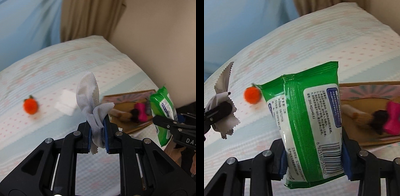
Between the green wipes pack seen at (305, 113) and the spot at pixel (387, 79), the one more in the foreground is the green wipes pack seen at (305, 113).
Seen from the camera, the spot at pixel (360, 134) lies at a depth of 338 mm.
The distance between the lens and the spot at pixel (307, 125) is 85 mm.
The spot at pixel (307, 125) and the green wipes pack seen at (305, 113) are 8 mm apart.
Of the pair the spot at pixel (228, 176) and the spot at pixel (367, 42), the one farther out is the spot at pixel (367, 42).
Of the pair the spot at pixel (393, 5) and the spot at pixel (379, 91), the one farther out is the spot at pixel (393, 5).
